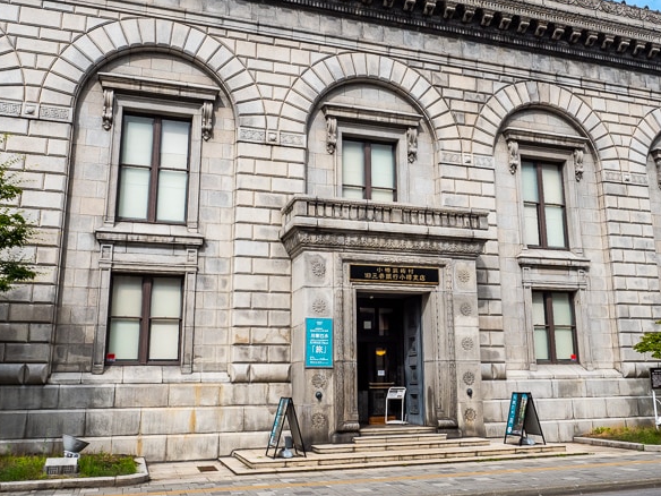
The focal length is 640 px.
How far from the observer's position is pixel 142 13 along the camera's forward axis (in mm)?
19254

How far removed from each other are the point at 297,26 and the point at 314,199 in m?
6.51

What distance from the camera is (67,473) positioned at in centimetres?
1414

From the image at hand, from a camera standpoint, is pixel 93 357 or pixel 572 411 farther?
pixel 572 411

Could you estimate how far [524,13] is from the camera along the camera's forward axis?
22.5 m

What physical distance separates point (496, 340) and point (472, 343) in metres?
2.67

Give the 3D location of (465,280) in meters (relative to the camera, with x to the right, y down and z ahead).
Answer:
(3.96, 0.94, 18.53)

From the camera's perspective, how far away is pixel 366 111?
67.9 ft

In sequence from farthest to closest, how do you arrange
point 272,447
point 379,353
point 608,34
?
point 608,34 > point 379,353 > point 272,447

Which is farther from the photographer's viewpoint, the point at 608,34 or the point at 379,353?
the point at 608,34

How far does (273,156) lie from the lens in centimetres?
1950

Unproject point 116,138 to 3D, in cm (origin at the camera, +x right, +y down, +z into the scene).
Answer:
(-615, -315, 1872)

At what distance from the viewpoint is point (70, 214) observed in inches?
707

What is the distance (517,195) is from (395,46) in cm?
664

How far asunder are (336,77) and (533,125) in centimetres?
763

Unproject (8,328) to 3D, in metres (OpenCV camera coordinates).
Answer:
(-8.11, 2.04, 16.68)

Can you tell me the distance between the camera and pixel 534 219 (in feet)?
73.8

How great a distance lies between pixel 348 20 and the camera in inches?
833

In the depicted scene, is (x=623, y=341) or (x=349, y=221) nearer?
(x=349, y=221)

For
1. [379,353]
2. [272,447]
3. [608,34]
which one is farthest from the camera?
[608,34]

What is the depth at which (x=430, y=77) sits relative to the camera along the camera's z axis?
71.6 feet

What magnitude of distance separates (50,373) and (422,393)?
9.94m

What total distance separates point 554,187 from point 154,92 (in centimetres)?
1417
